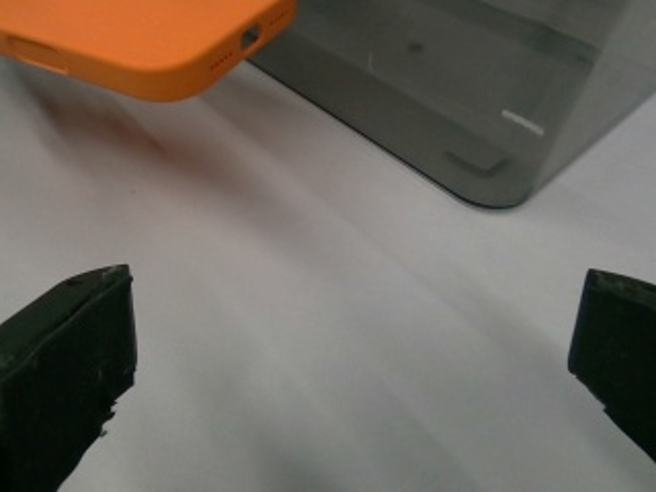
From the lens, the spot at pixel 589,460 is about 13 cm away.
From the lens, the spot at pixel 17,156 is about 21 cm away.
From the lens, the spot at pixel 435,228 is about 18 cm away.
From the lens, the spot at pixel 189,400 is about 13 cm away.
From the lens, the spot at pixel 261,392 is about 14 cm away.
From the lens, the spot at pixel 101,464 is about 12 cm away.
